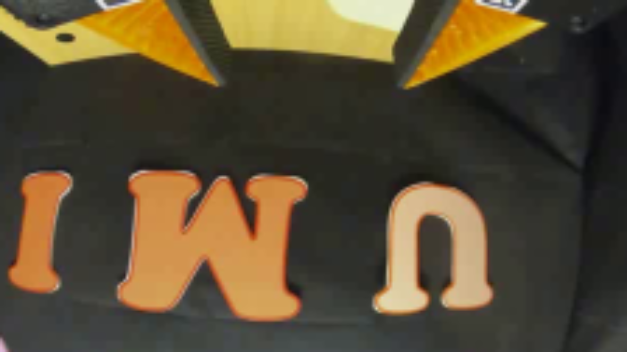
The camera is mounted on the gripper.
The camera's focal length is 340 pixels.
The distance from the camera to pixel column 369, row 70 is 758 millimetres.
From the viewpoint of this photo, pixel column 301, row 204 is 640 millimetres away.
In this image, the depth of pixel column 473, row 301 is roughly 638 millimetres.
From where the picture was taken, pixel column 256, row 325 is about 565 millimetres away.
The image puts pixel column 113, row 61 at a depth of 693 millimetres.
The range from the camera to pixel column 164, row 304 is 551 millimetres.
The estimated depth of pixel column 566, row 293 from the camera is 685 millimetres.
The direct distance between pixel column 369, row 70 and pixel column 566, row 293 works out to 861 millimetres.
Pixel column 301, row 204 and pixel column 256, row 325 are 278 millimetres apart.
